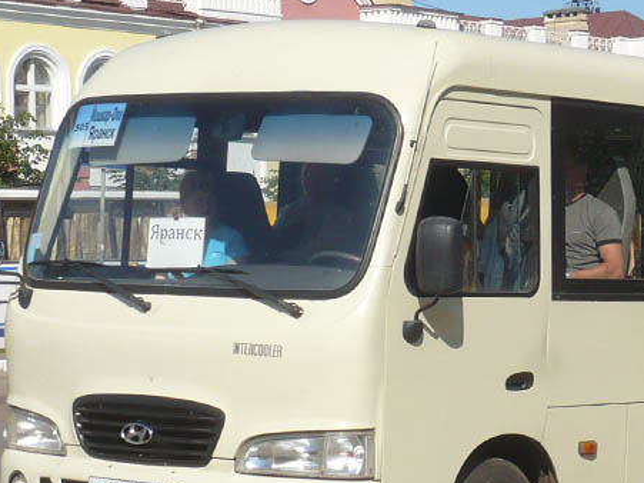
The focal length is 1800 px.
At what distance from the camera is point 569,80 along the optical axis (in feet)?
28.8

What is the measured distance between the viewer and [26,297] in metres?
8.66

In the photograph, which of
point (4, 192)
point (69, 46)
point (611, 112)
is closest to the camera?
point (611, 112)

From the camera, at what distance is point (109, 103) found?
8.88 metres

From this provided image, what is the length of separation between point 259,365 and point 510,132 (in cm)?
172

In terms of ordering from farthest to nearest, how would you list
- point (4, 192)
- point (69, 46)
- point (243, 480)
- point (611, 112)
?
point (69, 46) > point (4, 192) > point (611, 112) > point (243, 480)

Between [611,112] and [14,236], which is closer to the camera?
[611,112]

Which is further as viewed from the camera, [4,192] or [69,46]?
[69,46]

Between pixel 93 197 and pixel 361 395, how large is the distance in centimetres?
188

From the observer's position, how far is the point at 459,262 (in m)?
7.62

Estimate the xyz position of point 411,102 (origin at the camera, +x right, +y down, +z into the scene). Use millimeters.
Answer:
(397, -615, 7923)

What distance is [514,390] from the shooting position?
8.32 metres

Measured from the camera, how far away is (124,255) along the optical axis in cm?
843

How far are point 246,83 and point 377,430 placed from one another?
181cm

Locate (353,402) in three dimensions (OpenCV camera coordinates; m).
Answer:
(0.13, 0.68, 7.56)

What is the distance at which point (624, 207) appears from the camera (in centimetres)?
905

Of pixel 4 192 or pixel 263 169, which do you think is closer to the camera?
pixel 263 169

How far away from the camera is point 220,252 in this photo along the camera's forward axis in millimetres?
8086

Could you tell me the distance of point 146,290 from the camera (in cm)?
817

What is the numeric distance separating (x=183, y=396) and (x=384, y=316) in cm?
96

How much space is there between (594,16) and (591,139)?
68.4 metres

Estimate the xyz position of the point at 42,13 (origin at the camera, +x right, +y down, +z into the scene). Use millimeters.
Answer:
(-7317, -5974, 47805)

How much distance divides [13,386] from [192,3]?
4385 cm
